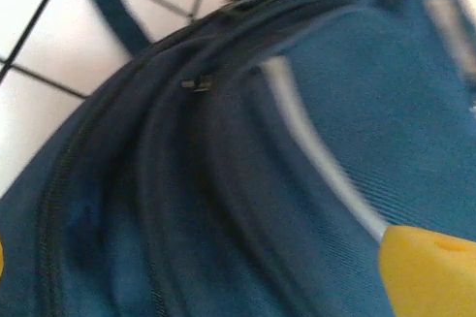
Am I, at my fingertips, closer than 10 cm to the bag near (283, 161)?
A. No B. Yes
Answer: B
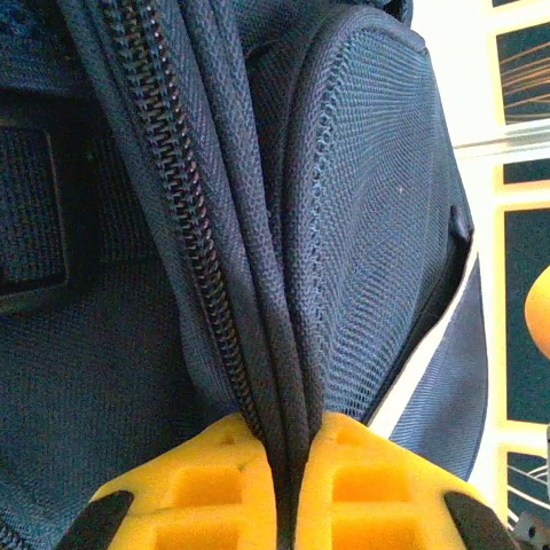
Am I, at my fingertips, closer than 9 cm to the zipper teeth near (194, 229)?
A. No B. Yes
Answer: B
